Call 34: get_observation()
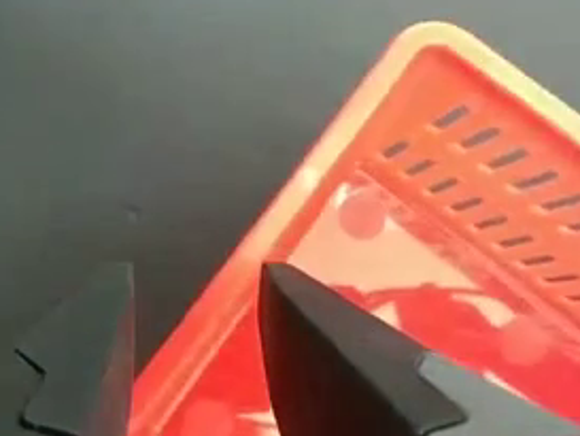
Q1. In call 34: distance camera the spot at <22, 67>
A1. ~17.7cm

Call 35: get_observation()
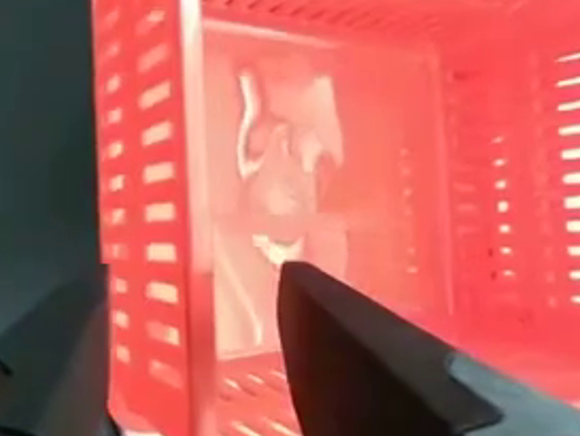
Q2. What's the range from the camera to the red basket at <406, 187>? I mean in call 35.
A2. ~25.9cm

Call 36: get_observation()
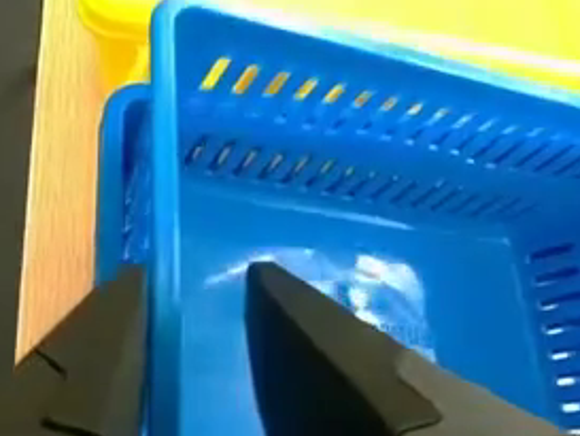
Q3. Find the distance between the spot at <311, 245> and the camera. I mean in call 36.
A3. ~20.3cm

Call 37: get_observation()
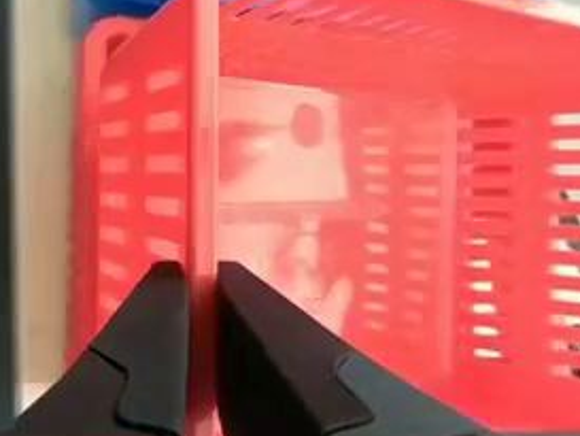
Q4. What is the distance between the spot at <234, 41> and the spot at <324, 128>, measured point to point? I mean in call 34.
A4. ~3.4cm

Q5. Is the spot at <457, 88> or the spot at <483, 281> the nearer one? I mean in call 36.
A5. the spot at <457, 88>

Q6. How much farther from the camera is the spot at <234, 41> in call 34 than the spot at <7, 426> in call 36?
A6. 13.3cm

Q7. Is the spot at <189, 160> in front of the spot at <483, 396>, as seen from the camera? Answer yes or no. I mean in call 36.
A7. no

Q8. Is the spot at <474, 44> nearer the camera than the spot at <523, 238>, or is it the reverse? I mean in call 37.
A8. the spot at <474, 44>

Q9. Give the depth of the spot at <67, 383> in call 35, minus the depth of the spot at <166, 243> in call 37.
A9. -5.2cm

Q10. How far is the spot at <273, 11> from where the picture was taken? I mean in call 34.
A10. ~19.2cm

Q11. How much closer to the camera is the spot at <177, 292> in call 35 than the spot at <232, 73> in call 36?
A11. 3.4cm

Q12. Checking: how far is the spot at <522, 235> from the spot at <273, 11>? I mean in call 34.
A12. ~8.5cm

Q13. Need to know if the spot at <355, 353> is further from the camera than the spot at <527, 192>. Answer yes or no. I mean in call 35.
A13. no

